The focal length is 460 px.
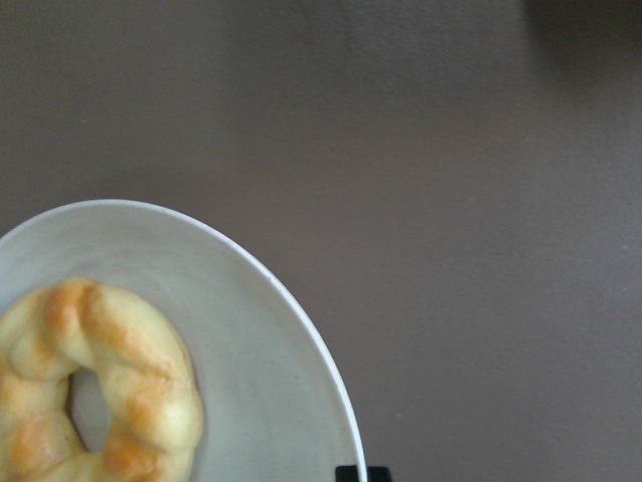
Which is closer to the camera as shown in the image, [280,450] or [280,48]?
[280,450]

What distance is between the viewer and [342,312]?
0.187 meters

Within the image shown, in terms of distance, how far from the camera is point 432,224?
0.598 ft

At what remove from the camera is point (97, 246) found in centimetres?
17.9

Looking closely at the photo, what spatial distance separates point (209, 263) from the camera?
0.173 metres

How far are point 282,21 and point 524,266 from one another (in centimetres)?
13.7

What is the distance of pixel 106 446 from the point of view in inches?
6.65

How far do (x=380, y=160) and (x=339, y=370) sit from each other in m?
0.086

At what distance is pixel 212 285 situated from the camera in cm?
17.4

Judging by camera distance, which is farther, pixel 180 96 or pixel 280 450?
pixel 180 96

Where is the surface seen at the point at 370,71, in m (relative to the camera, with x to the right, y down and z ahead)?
(0.019, -0.067, 0.185)

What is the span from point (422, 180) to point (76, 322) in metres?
0.140

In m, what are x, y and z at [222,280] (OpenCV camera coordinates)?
(-0.037, 0.015, 0.173)

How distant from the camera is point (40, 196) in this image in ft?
0.667

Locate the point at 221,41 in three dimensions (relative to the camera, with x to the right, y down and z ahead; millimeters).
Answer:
(-42, -82, 192)

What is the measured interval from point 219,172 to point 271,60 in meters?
0.050

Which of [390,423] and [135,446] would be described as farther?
[390,423]

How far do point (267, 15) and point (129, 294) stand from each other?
12.4 cm

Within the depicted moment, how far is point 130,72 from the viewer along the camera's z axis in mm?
197

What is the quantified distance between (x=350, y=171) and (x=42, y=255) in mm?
126

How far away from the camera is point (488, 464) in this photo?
0.591ft
